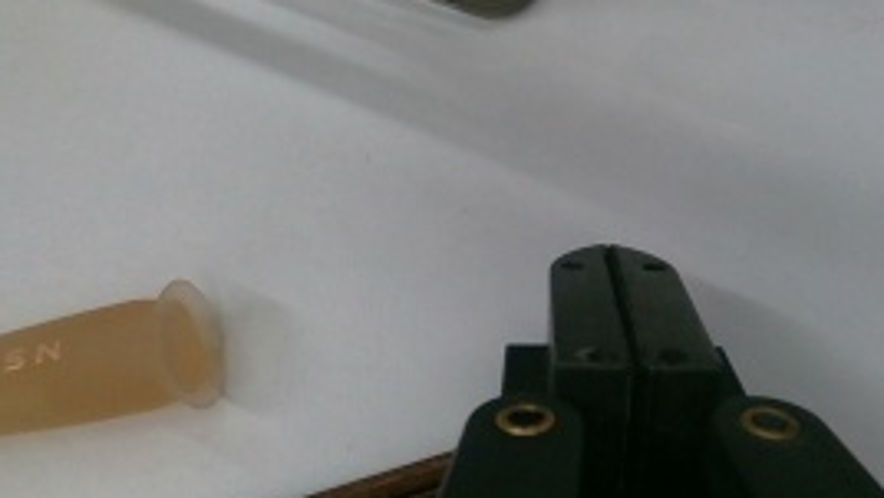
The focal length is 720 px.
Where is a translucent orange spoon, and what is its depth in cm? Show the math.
Position in the image: (24, 377)
Edges: (19, 329), (35, 430)
Apparent size = sqrt((35 - 19)^2 + (430 - 329)^2) = 102 px
Physical size ≈ 1.6 cm
Depth = focal length * physical size / apparent size = 720 * 1.6 / 102 = 11.3 cm
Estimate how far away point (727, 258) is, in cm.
12.9
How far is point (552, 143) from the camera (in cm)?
14.0
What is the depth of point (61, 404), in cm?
11.0
